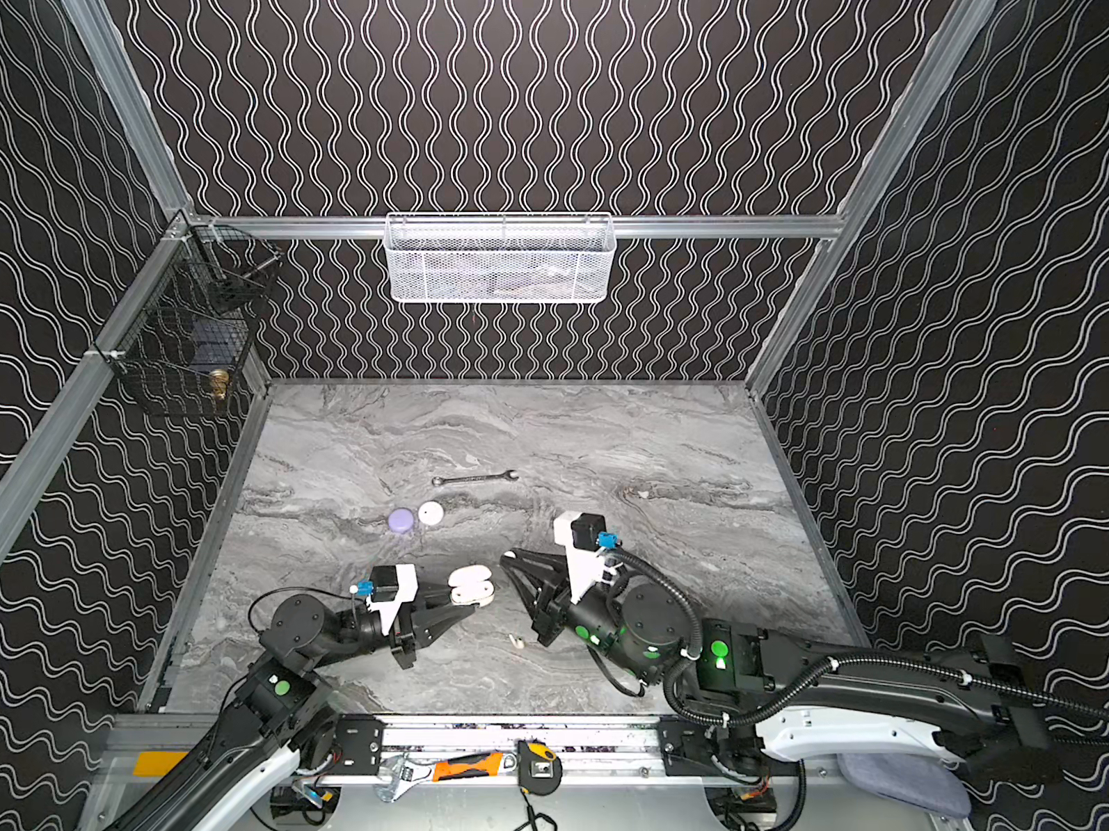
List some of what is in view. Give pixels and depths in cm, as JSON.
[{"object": "silver combination wrench", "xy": [510, 475], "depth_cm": 106.2}, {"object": "black wire basket", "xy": [185, 348], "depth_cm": 94.9}, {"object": "black yellow tape measure", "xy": [536, 762], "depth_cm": 71.9}]
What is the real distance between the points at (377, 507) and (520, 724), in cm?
46.2
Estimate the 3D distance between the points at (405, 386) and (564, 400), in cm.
37.2
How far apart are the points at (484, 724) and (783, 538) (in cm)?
64.4
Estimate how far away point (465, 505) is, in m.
1.025
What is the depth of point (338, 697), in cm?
80.9
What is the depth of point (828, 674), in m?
0.472
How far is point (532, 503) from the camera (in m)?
1.028
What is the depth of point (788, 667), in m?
0.486
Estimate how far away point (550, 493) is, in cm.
104.0
